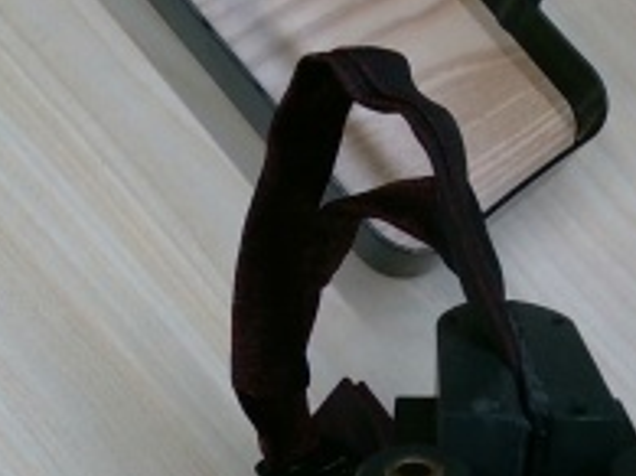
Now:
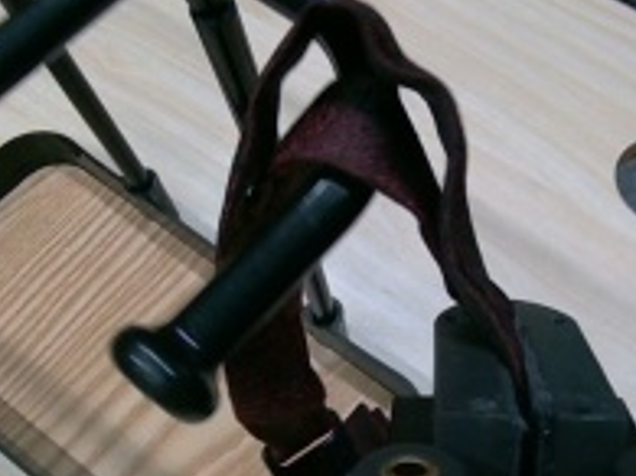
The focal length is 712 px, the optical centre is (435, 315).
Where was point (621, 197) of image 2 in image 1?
out of view
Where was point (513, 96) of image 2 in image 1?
out of view
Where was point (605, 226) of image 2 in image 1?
out of view
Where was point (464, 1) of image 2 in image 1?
out of view
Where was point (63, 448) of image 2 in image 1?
[226, 41]
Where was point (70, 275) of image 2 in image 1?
out of view
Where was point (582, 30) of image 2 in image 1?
out of view
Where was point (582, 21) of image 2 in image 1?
out of view
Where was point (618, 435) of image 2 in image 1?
on the gripper
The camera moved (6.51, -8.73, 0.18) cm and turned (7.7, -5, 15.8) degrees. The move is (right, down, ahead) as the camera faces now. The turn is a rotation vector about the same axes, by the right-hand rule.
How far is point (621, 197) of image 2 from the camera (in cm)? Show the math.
In image 1: out of view, so can't triangulate
Depth ≈ 31.6 cm
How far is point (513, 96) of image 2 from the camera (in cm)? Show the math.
In image 1: out of view, so can't triangulate
Depth ≈ 33.6 cm
